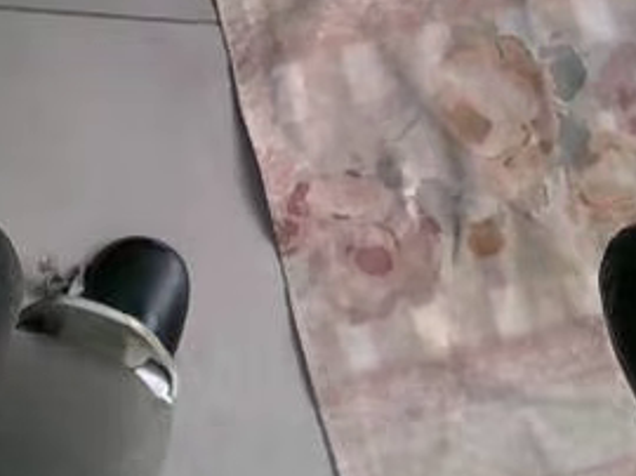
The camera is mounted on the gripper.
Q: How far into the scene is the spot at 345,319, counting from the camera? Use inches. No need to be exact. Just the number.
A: 25
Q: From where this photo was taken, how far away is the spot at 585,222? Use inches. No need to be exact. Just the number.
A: 26
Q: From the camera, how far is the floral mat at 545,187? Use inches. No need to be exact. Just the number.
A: 25
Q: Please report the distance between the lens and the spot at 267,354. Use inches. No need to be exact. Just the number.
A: 25
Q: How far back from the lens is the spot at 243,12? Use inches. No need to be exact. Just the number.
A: 24
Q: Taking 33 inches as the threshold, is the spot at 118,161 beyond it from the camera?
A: No
